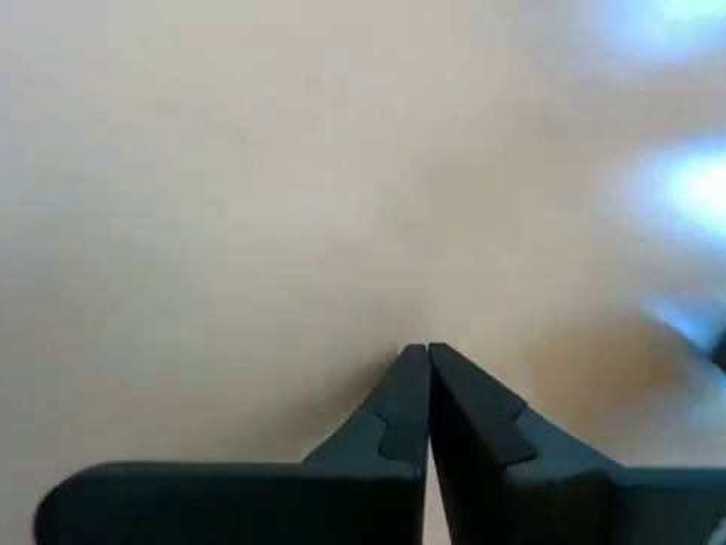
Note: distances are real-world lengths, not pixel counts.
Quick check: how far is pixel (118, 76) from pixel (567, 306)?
0.13 m
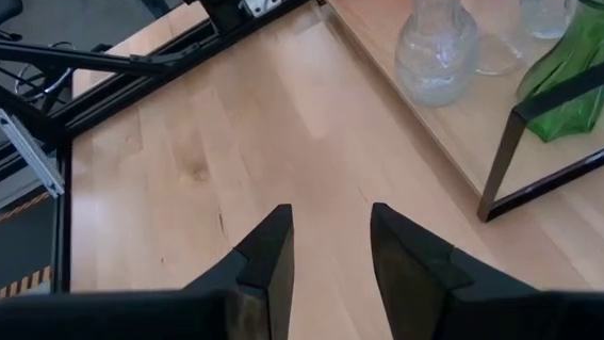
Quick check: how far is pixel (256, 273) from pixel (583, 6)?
0.25 m
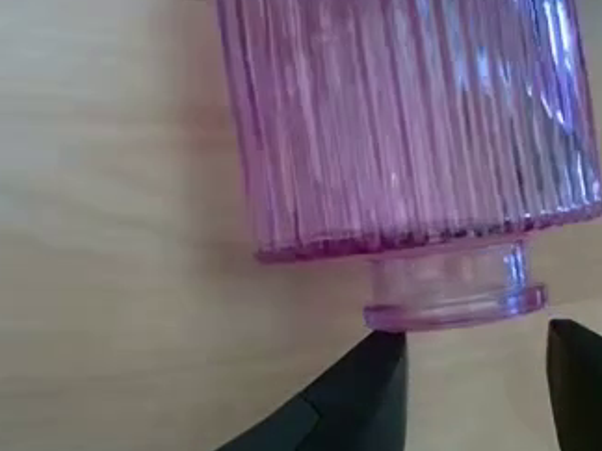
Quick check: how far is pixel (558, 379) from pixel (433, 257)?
0.03 m
